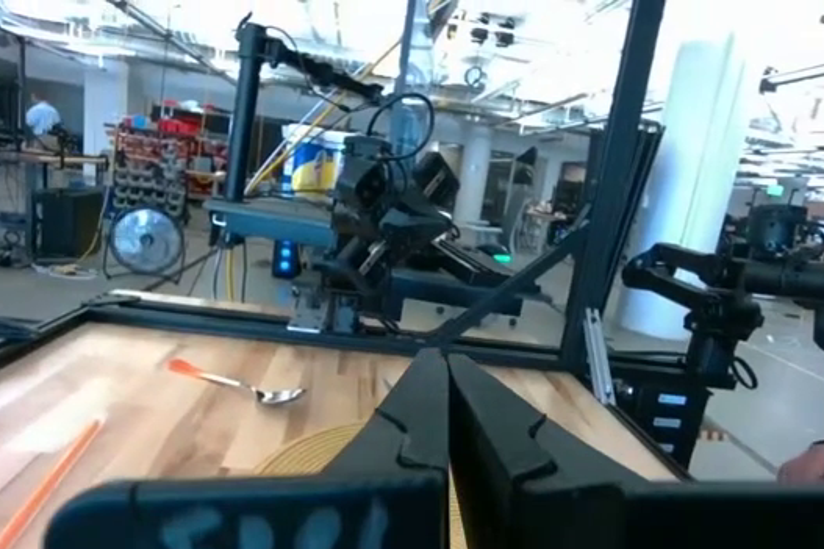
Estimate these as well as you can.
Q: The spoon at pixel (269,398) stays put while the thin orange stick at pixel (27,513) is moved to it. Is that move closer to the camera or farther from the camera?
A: farther
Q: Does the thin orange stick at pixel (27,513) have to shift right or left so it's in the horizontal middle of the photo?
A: right
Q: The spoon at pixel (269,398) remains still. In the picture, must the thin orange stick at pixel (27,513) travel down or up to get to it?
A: up
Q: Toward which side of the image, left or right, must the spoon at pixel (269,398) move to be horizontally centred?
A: right
